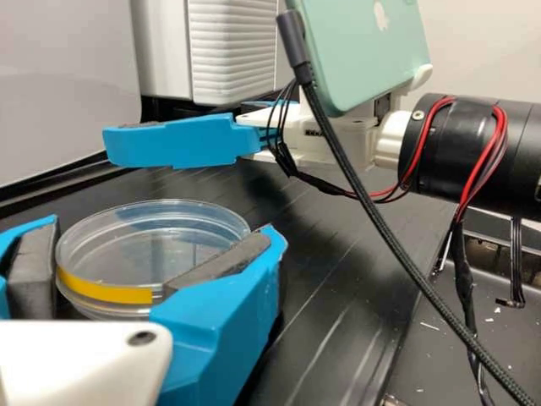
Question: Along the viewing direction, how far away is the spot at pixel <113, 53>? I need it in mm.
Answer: 337

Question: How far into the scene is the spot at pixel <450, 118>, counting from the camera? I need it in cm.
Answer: 19

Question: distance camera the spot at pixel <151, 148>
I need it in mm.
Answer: 230

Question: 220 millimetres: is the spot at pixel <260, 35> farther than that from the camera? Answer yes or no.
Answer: Yes

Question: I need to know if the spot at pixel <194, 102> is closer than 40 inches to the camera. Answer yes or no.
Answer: Yes

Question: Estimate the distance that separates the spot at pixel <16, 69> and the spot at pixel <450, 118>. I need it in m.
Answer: 0.28

